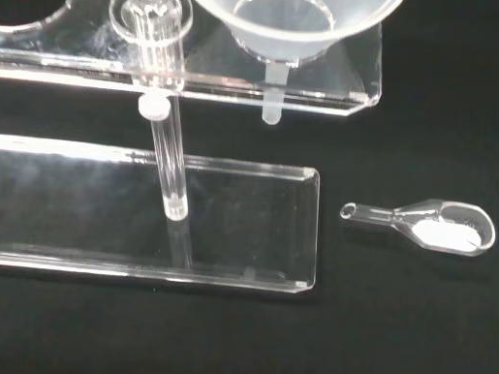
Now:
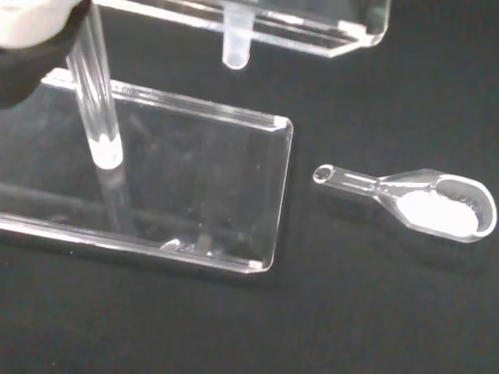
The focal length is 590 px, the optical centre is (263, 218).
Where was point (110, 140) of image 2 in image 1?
[179, 197]
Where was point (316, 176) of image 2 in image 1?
[342, 213]
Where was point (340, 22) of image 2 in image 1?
[350, 93]
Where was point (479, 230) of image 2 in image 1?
[482, 244]
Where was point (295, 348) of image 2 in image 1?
[339, 351]
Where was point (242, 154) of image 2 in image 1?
[281, 200]
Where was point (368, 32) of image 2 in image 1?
[369, 97]
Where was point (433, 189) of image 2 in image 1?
[439, 215]
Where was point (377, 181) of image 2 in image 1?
[392, 212]
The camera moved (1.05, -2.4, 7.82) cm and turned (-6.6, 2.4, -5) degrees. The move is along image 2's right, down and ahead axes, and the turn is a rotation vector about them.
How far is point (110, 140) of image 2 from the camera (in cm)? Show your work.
Same point in image 1: (179, 197)
Lens distortion: small
Corrected for the turn = (179, 197) rotated by (6.6, -2.4, 5) degrees = (158, 120)
Disparity in x = 158 - 110 = 48 px
Pixels from centre = 158 - 263 = -105 px
Depth = (focal length * move right - pixels from centre * move ahead) / disparity = (590 * 1.05 - (-105) * 7.82) / 48 = (619.5 - (-821.1)) / 48 = 1440.6 / 48 = 30.0 cm
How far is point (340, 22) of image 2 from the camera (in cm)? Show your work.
Same point in image 1: (350, 93)
Lens distortion: small
Corrected for the turn = (350, 93) rotated by (6.6, -2.4, 5) degrees = (341, 28)
Disparity in y = 28 - 22 = 6 px, too small to triangulate
Depth ~ 15.9 cm
